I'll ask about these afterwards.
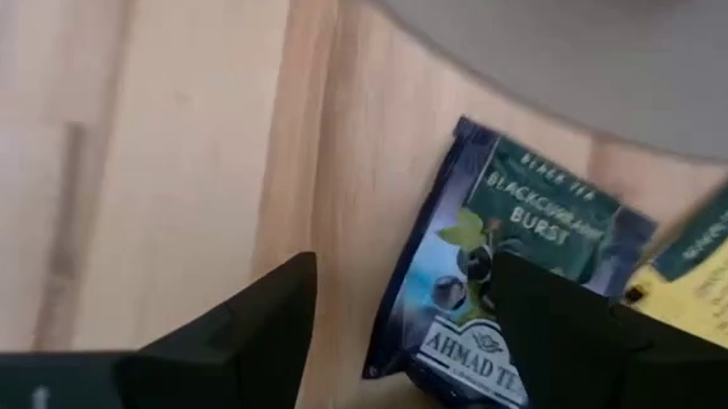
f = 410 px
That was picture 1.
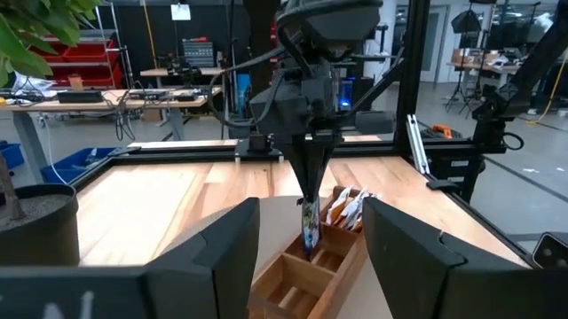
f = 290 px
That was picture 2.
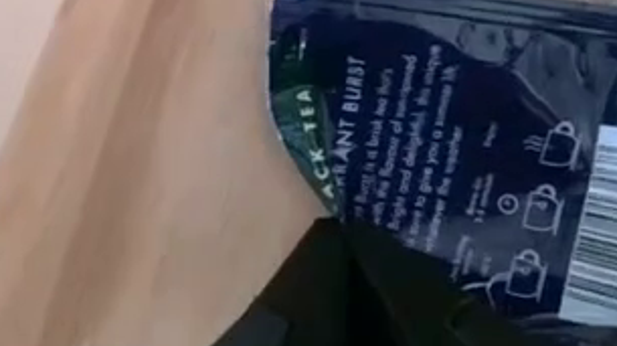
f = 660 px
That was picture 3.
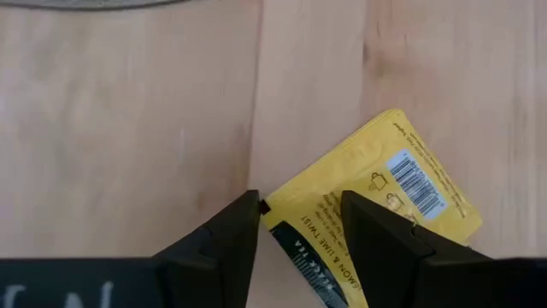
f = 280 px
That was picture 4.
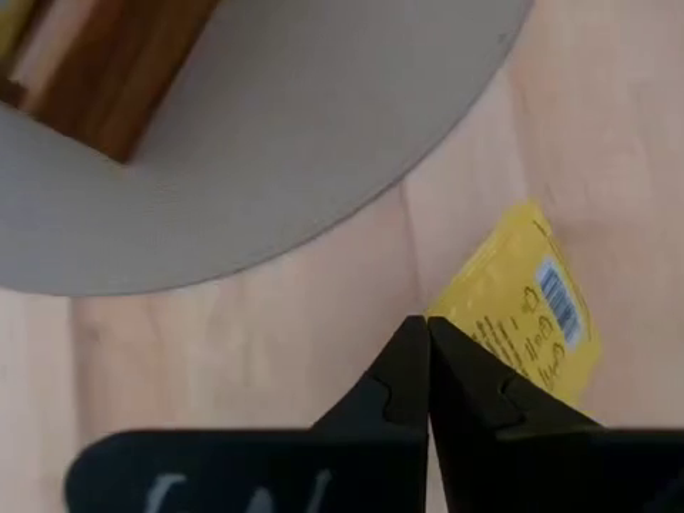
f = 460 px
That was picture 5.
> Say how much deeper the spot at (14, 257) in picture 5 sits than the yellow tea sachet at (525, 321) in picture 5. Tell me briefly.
Looks like 6.8 cm.
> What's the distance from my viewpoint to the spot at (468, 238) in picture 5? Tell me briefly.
Close to 17.2 cm.
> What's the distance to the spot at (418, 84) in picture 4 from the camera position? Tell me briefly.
I'd estimate 12.3 cm.
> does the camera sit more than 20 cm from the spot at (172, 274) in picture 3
No.
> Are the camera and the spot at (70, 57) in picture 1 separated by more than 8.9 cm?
Yes.
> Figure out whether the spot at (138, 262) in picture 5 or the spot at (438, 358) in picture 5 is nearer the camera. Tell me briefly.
It's the spot at (438, 358) in picture 5.
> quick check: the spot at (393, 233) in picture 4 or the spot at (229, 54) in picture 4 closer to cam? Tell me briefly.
The spot at (393, 233) in picture 4 is in front.
